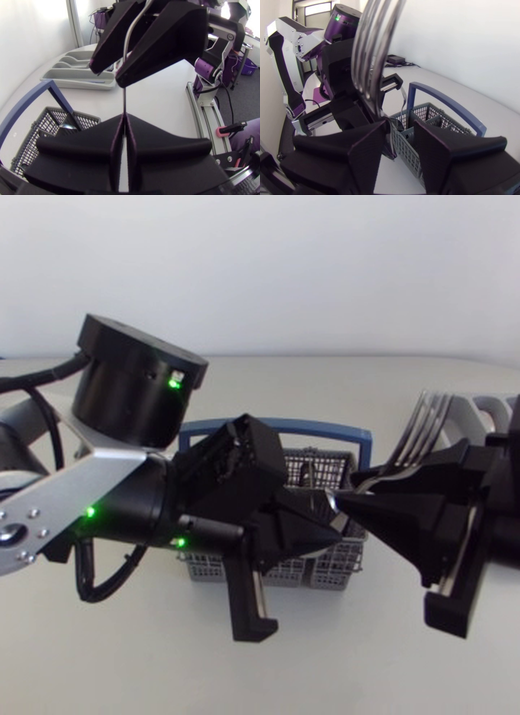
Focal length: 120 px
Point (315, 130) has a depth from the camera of 43 centimeters.
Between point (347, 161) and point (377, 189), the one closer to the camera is point (347, 161).
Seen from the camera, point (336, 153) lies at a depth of 4 centimeters.
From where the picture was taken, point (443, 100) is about 21 centimeters away.
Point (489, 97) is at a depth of 57 centimeters.
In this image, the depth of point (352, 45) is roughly 12 centimeters.
